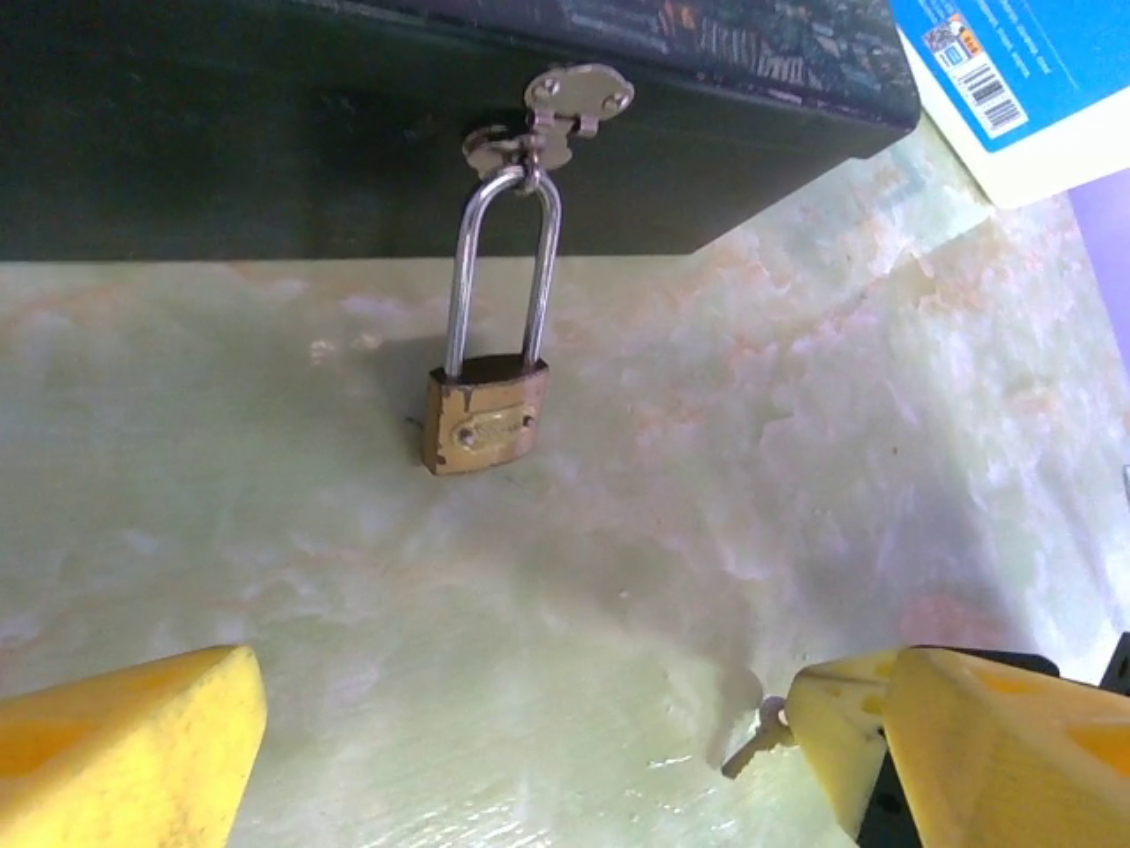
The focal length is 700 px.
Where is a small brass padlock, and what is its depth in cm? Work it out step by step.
Location: (484, 398)
Endpoints: (478, 468), (513, 164)
Span in the image = sqrt((513 - 478)^2 + (468 - 164)^2) = 306 px
True span: about 7.1 cm
Distance from the camera = focal length * true span / span in the image = 700 * 7.1 / 306 = 16.2 cm
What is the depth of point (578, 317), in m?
0.215
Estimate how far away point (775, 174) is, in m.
0.192
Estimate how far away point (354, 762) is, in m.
0.148
